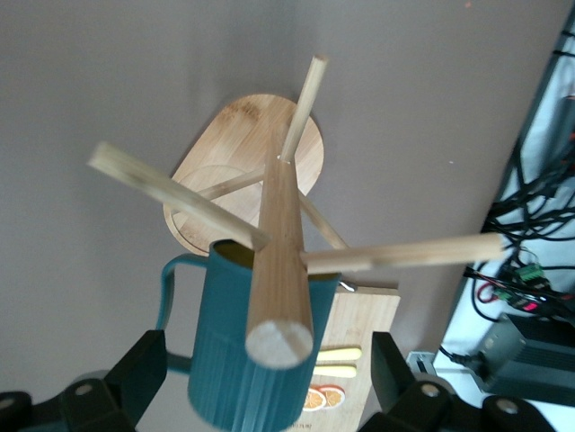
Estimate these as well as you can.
The estimated distance from the surface at (x=446, y=259) to the surface at (x=331, y=142) is 27.5 cm.
By my estimate, the surface at (x=331, y=142) is 38.3 cm from the camera.
From the viewpoint of this photo, the surface at (x=446, y=259) is 12.7 cm away.
Of the surface at (x=350, y=151) and the surface at (x=383, y=400), the camera is closer to the surface at (x=383, y=400).
The camera is separated from the surface at (x=137, y=242) by 43.8 cm.
Seen from the camera, the surface at (x=298, y=158) lies at a depth of 37.9 cm.
